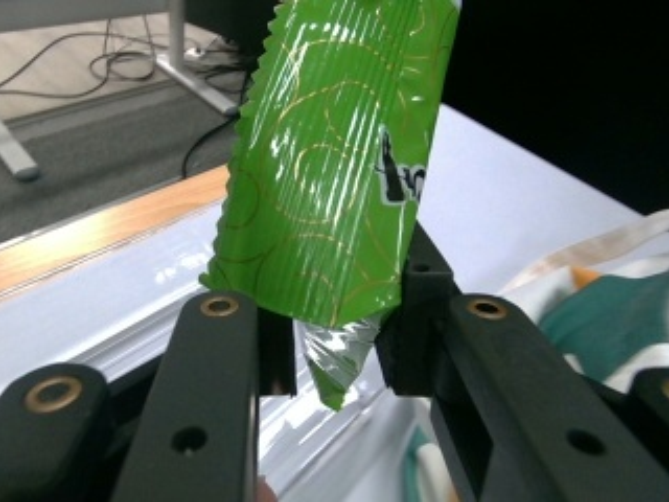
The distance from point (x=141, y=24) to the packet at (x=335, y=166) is 93.8 inches.
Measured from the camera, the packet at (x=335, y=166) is 3.5 inches away.
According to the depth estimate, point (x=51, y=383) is 2.3 inches from the camera.
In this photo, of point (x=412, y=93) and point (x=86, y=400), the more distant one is point (x=412, y=93).
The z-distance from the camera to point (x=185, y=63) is 76.4 inches.
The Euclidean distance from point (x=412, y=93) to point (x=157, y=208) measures 13.6 inches.
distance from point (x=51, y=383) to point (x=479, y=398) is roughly 2.3 inches
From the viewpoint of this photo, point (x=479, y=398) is 2.6 inches away.
